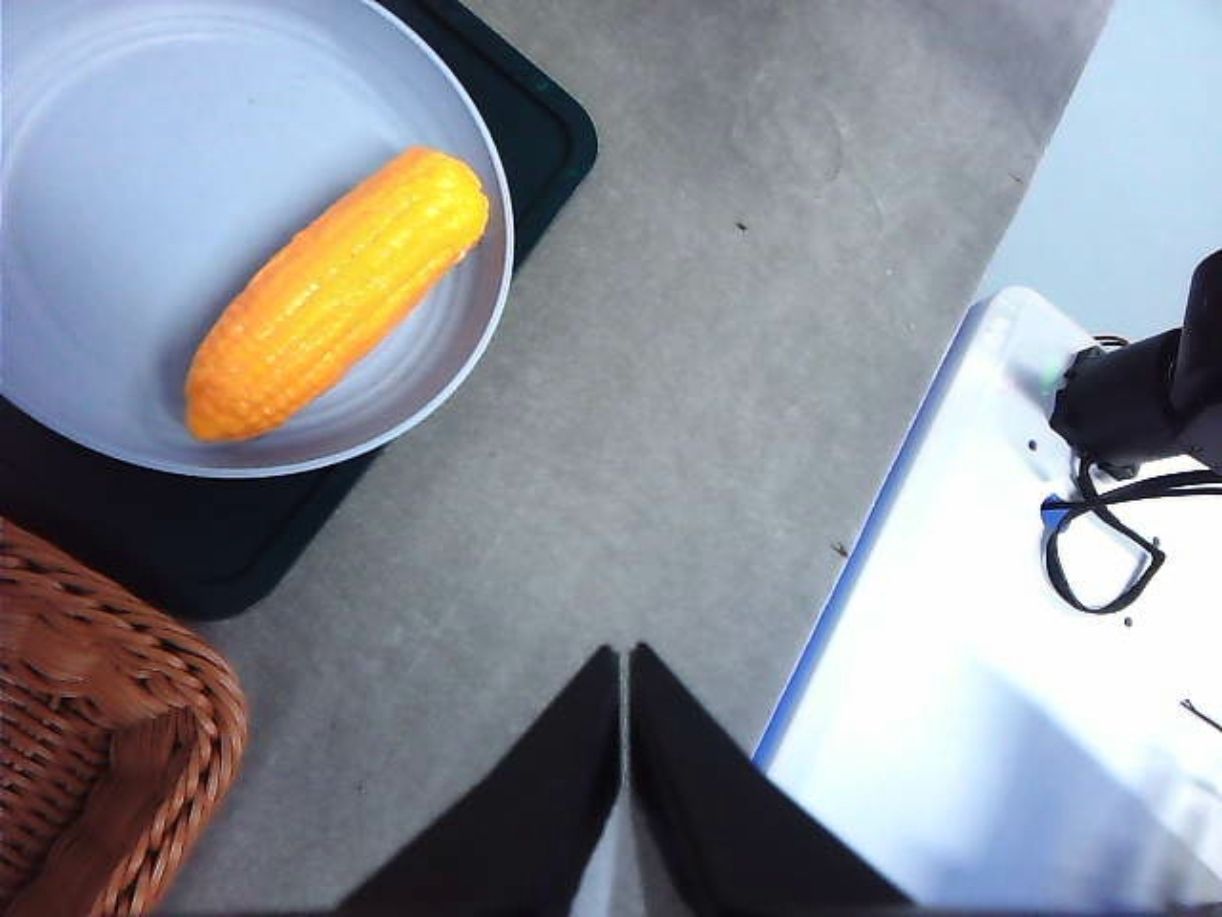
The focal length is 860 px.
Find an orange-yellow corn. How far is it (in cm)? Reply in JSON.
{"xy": [338, 287], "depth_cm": 30.3}
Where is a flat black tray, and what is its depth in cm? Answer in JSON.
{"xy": [231, 545], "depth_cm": 31.9}
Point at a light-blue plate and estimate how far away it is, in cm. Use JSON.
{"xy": [115, 172], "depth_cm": 32.3}
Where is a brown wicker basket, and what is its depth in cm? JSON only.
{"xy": [96, 726], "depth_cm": 28.5}
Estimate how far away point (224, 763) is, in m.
0.255
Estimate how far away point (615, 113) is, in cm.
41.7
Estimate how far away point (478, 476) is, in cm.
35.9
